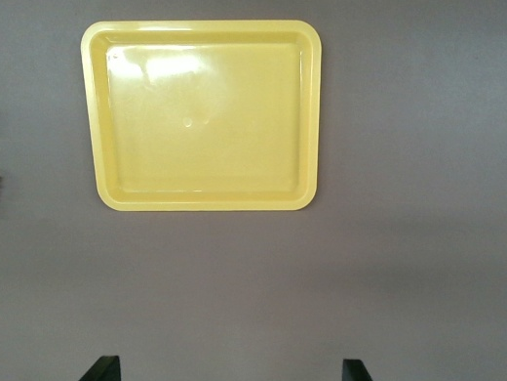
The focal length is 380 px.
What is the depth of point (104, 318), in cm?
66.1
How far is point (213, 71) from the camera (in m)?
0.554
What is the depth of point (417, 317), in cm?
66.0
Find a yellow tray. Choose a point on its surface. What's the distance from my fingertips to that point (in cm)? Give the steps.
Where the fingertips would meet: pixel (235, 365), depth ≈ 16.4 cm
Yellow tray: pixel (204, 106), depth ≈ 56.8 cm
Forward = object depth - fingertip depth = 56.8 - 16.4 = 40.4 cm
Right of the fingertips ≈ -7.3 cm
Down from the fingertips ≈ -24.2 cm
Straight-line distance = √(forward² + right² + down²) = √(40.4² + (-7.3)² + (-24.2)²) = 47.7 cm
